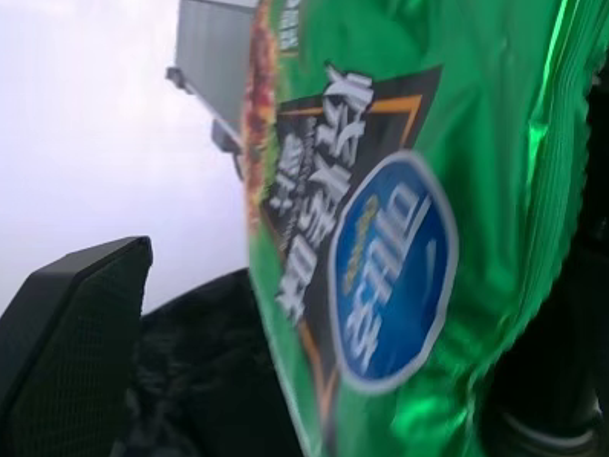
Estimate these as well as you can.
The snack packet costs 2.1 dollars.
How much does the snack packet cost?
2.1 dollars
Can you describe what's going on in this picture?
A shiny green snack packet with a blue oval logo and white Chinese lettering fills much of the right side, tilted on its side. Dark, blurry shapes sit along the bottom and at the left and right edges. Behind them is a pale, bright background with a grey panel-like object near the top.
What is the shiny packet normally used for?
It is normally used to hold a snack and keep it fresh until someone opens it.
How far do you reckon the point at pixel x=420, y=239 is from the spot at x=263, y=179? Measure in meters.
0.10 m.
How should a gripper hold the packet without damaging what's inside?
Hold it gently with light, even pressure so the packet doesn't burst and the contents don't get crushed.
